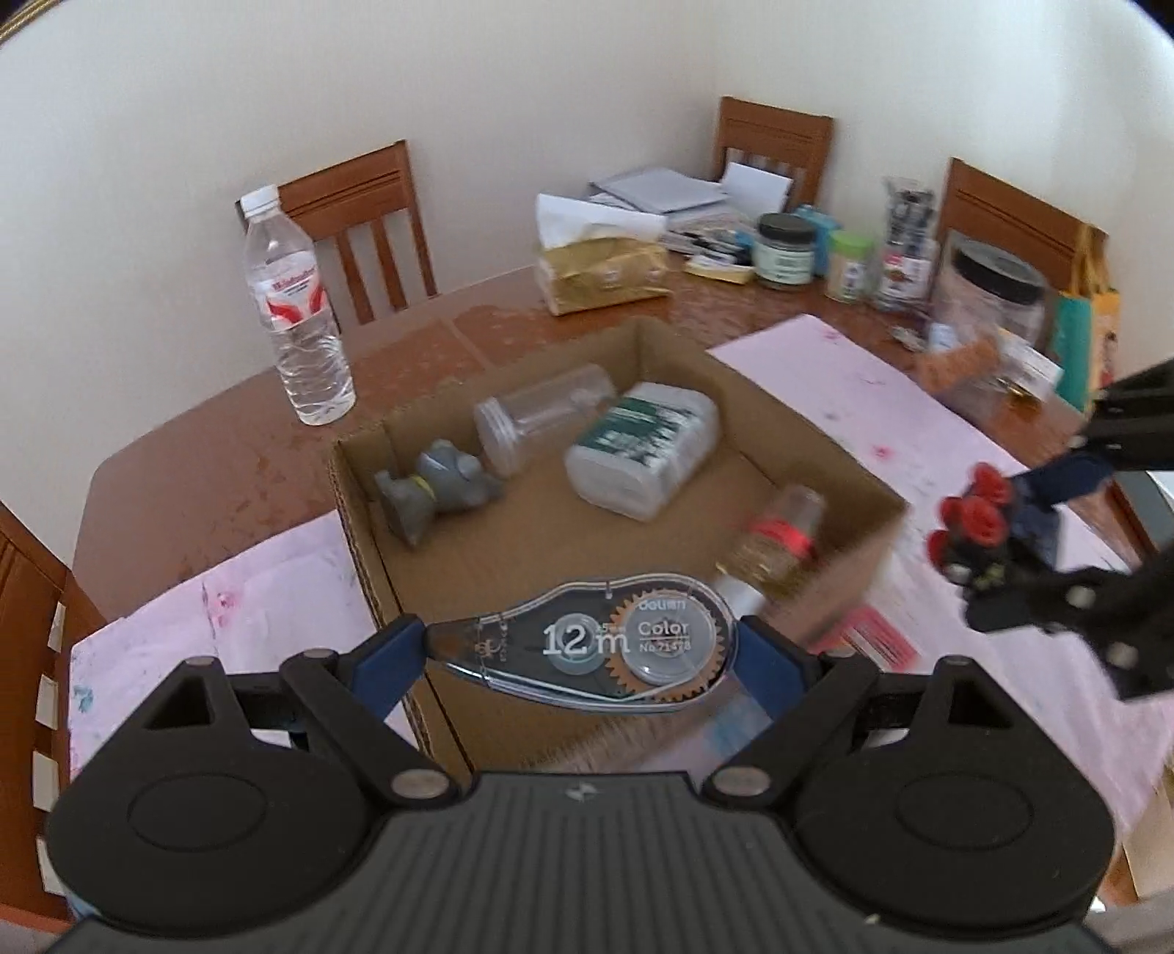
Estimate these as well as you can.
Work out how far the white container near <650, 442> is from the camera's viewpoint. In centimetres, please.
31.1cm
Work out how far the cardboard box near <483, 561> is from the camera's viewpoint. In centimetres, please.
32.2cm
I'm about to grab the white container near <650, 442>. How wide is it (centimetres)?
6.6cm
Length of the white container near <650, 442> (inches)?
3.7in
